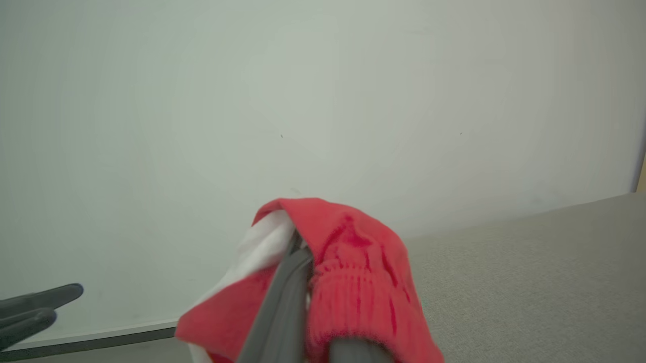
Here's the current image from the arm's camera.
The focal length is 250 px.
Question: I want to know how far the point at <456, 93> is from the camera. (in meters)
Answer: The camera is 0.701 meters from the point at <456, 93>.

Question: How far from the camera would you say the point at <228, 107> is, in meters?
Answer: Somewhere near 0.640 meters.

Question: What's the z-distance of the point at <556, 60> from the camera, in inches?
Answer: Close to 27.9 inches.

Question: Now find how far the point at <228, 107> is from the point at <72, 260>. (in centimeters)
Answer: It's about 63.3 centimeters.

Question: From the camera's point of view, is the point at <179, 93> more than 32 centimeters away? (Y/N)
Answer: Y

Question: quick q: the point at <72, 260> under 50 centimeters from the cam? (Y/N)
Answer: N

